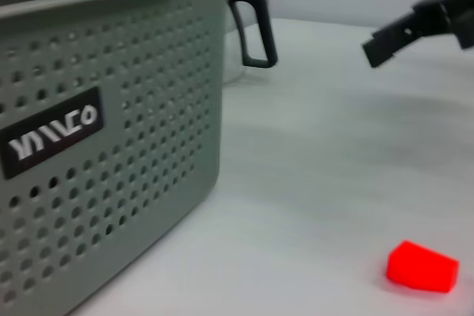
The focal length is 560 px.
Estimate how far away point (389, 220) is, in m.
0.374
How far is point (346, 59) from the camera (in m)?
0.740
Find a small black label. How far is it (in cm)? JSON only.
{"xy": [29, 141], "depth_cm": 23.6}
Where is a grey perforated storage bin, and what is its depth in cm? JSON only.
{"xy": [101, 75], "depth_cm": 26.6}
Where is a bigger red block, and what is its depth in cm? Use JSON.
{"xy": [417, 267], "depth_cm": 30.7}
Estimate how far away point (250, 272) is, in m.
0.324
